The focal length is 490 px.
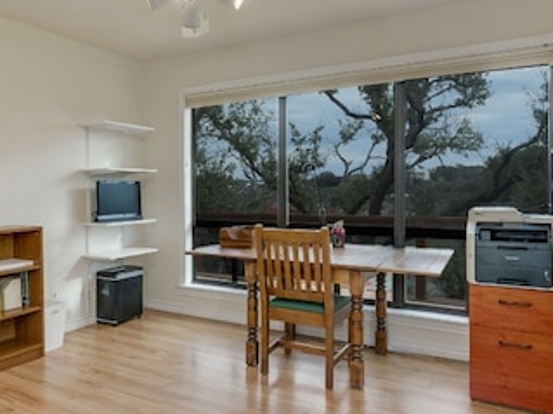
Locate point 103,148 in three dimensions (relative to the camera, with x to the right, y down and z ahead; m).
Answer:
(-1.62, -0.55, 4.28)

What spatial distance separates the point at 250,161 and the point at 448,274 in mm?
1886

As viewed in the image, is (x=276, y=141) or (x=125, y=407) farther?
(x=276, y=141)

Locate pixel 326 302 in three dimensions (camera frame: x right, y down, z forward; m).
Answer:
(0.28, 0.57, 3.03)

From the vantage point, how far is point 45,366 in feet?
10.4

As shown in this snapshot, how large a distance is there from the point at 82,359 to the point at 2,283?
774 millimetres

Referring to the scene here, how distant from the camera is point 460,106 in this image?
3.74m

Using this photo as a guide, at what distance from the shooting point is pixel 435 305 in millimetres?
3899

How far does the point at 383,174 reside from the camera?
3947 mm

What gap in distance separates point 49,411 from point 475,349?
7.83 ft

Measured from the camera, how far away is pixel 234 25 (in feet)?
12.3

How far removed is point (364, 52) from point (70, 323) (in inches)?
128

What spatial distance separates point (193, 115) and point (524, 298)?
3.12 meters

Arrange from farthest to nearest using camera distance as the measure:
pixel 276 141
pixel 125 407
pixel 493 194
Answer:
pixel 276 141 > pixel 493 194 > pixel 125 407

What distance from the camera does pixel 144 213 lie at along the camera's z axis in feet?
15.6

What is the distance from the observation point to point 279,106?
432 centimetres

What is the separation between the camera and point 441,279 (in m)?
3.92

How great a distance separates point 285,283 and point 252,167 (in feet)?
5.47

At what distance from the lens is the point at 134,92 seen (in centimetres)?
466

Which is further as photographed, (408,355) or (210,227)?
(210,227)

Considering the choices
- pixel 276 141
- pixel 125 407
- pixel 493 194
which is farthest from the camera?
pixel 276 141

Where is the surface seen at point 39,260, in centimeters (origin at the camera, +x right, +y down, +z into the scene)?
(-173, 39, 331)

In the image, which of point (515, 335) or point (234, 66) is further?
point (234, 66)
